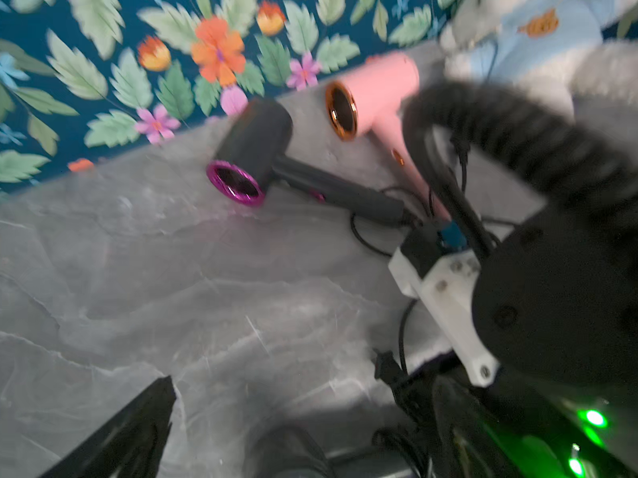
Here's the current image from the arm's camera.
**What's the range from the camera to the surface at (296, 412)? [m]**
About 0.264 meters.

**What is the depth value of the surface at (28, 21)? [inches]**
About 10.1 inches.

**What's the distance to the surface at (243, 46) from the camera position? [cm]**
About 36.1 centimeters.

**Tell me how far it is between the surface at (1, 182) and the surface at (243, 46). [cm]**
About 38.0 centimeters.

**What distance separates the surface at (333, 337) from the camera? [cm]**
About 29.1 centimeters.

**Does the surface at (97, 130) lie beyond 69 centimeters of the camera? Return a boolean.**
False

